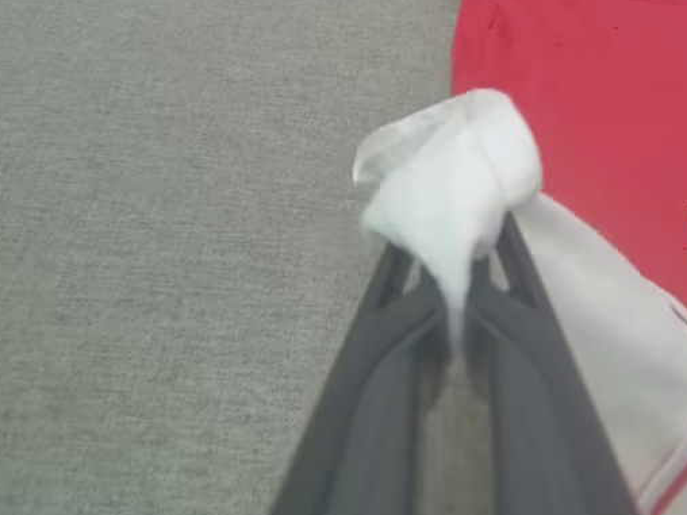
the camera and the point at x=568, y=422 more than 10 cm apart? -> no
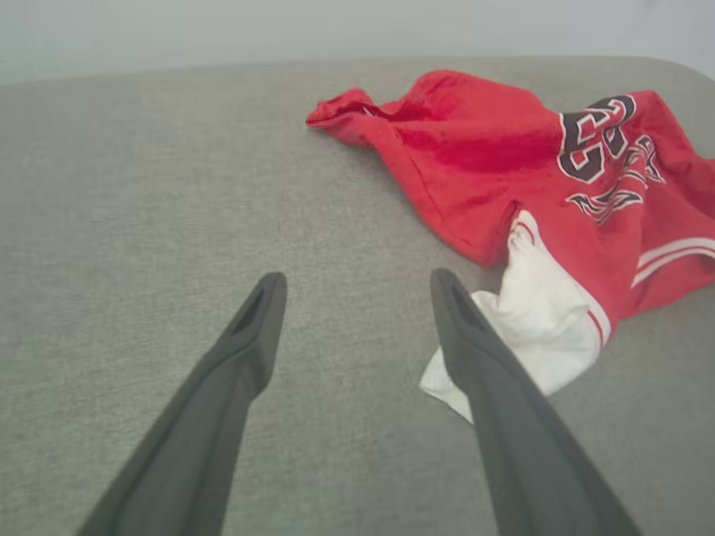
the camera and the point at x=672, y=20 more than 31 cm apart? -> yes
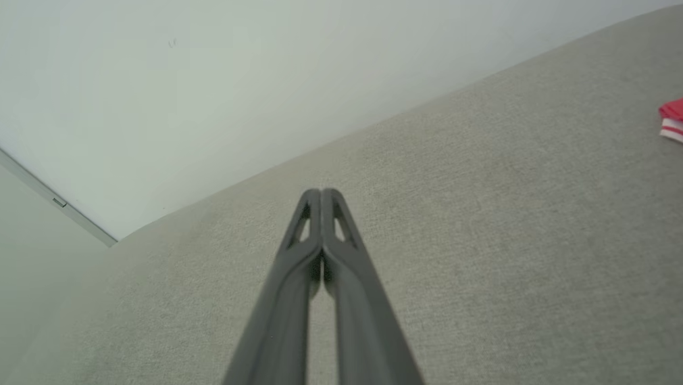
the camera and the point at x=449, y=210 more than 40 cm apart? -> no
